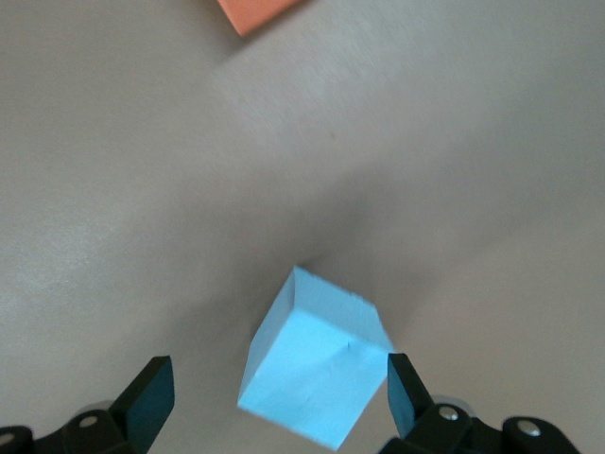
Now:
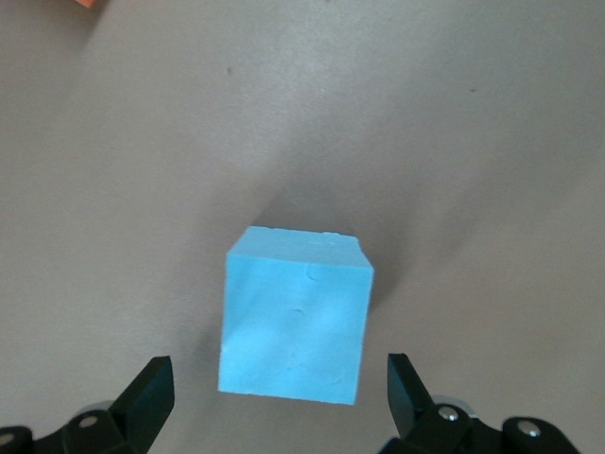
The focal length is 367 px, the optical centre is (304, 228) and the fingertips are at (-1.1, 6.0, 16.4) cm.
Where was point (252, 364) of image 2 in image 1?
[275, 393]
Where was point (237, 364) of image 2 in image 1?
[262, 389]
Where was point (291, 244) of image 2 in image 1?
[334, 305]
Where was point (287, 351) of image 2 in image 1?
[307, 391]
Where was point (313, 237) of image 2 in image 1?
[347, 301]
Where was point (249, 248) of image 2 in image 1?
[305, 302]
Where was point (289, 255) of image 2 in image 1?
[333, 318]
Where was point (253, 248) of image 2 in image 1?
[308, 303]
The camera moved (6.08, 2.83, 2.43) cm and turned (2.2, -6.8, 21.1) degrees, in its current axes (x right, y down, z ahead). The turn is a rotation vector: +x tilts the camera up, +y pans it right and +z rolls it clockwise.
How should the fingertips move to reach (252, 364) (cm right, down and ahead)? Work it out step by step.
Same point in image 1: (275, 393)
Lens distortion: small
Without the rotation = (275, 393) rotated by (-2.2, 6.8, -21.1) degrees = (383, 403)
Parallax in x = 383 − 252 = 131 px
Pixels from centre = 383 − 304 = 79 px
Depth = (focal length × move right − pixels from centre × move ahead) / parallax = (367 × 6.08 − 79 × 2.43) / 131 = (2231.36 − 191.97) / 131 = 2039.39 / 131 = 15.6 cm
Right of the camera = (x − centre x) × depth / focal length = (252 − 304) × 15.6 / 367 = -2.2 cm
Down from the camera = (y − centre y) × depth / focal length = (364 − 228) × 15.6 / 367 = 5.8 cm
From the fingertips = (right, down, depth) − fingertips = (-2.2, 5.8, 15.6) − (-1.1, 6.0, 16.4) = (-1.1, -0.2, -0.8) cm
Between the fingers? yes
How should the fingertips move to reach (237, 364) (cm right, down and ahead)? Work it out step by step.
Same point in image 1: (262, 389)
Lens distortion: small
Without the rotation = (262, 389) rotated by (-2.2, 6.8, -21.1) degrees = (369, 403)
Parallax in x = 369 − 237 = 132 px
Pixels from centre = 369 − 304 = 65 px
Depth = (focal length × move right − pixels from centre × move ahead) / parallax = (367 × 6.08 − 65 × 2.43) / 132 = (2231.36 − 157.95) / 132 = 2073.41 / 132 = 15.7 cm
Right of the camera = (x − centre x) × depth / focal length = (237 − 304) × 15.7 / 367 = -2.9 cm
Down from the camera = (y − centre y) × depth / focal length = (364 − 228) × 15.7 / 367 = 5.8 cm
From the fingertips = (right, down, depth) − fingertips = (-2.9, 5.8, 15.7) − (-1.1, 6.0, 16.4) = (-1.8, -0.2, -0.7) cm
Between the fingers? yes
